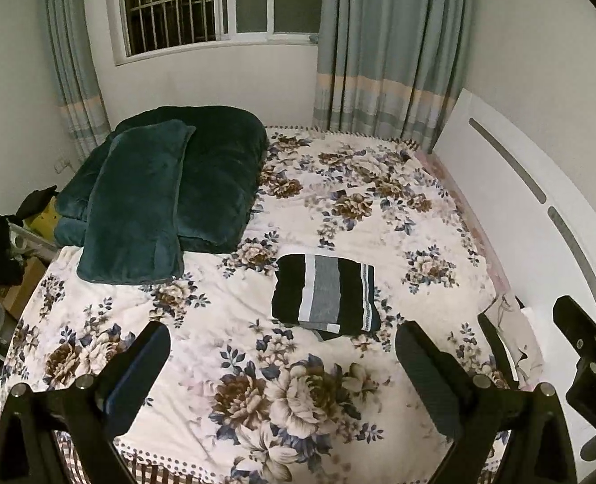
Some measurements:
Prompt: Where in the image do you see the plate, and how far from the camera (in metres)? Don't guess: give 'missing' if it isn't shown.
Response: missing

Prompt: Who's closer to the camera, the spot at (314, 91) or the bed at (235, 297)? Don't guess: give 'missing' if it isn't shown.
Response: the bed at (235, 297)

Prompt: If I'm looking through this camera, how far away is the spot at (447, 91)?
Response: ~1.306 m

